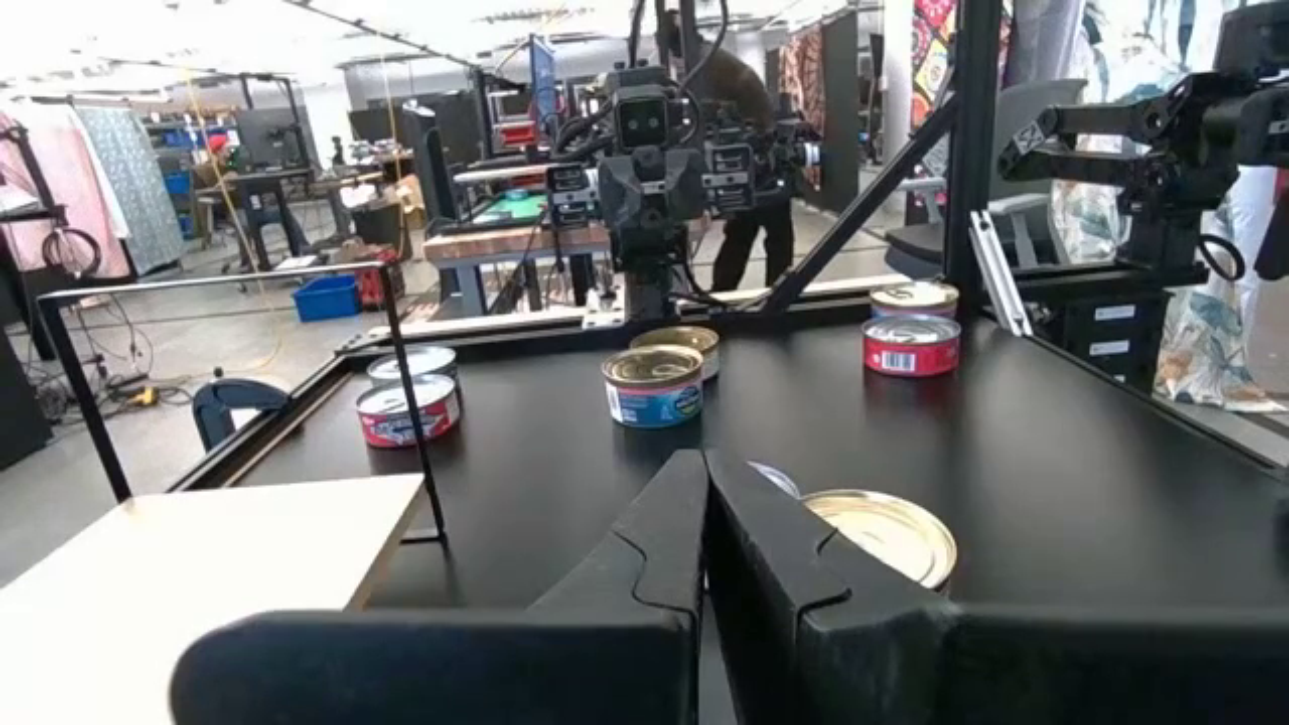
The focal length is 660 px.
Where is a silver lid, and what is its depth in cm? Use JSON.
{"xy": [901, 329], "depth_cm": 61.0}
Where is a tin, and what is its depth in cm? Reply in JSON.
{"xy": [655, 371], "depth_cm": 57.2}
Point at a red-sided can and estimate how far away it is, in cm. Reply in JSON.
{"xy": [383, 403], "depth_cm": 56.9}
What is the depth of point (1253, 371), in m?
2.185
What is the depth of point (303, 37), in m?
4.113
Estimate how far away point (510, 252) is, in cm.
178.6
